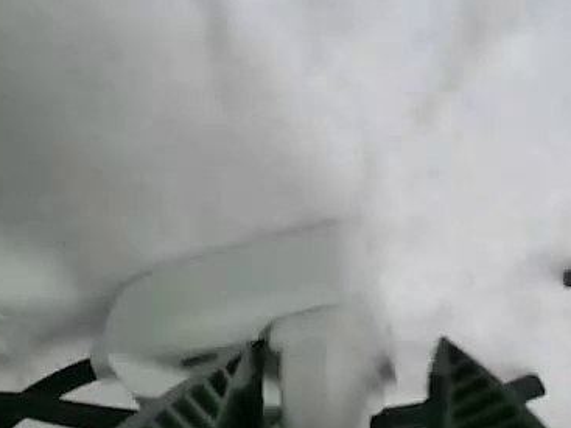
Give me the range from the camera to the spot at column 528, row 168.
A) 116mm
B) 203mm
Answer: A)
From where this photo was taken, how far away is the spot at column 179, row 411?
A) 440mm
B) 106mm
C) 171mm
D) 274mm
Answer: B)
The spot at column 470, row 201 and the spot at column 427, row 7: which is further from the camera?
A) the spot at column 470, row 201
B) the spot at column 427, row 7
Answer: A)
I'd like the distance from the camera to the spot at column 385, row 52.
A) 65mm
B) 166mm
C) 104mm
D) 40mm
Answer: C)
